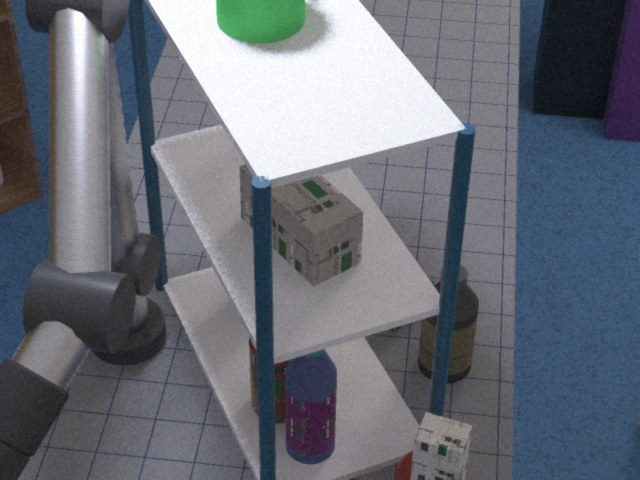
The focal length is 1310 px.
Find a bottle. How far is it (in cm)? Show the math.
Position in the image: (310, 407)
Endpoints: (285, 406), (335, 406)
Size in pixels = 335 − 285 = 50 px
Physical size ≈ 5.3 cm
Depth = focal length × physical size / size in pixels = 1310 × 5.3 / 50 = 138.9 cm
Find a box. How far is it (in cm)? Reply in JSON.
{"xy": [310, 226], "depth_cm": 129.5}
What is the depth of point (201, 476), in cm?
144.2
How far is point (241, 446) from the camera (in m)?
1.465
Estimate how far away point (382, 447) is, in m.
1.463
